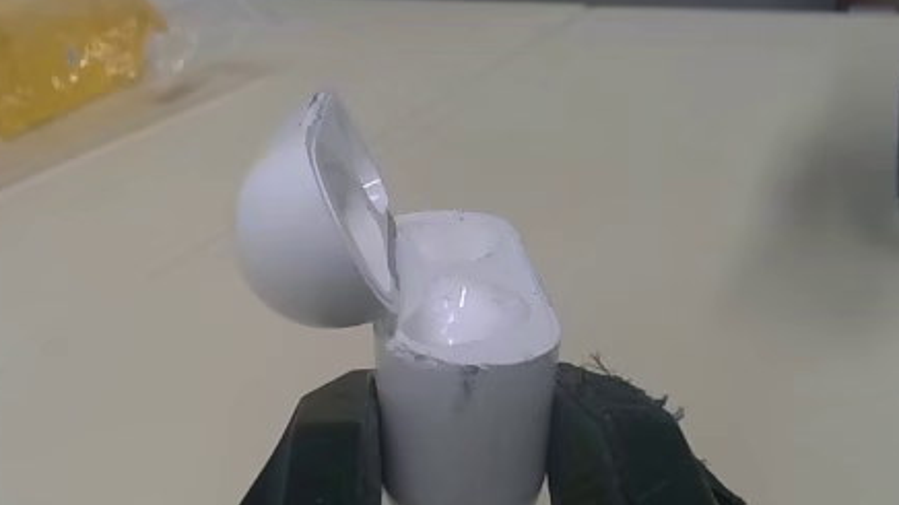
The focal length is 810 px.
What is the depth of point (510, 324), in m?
0.082
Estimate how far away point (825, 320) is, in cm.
24.5
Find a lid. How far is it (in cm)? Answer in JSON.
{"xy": [318, 229], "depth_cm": 7.9}
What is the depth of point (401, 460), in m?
0.087
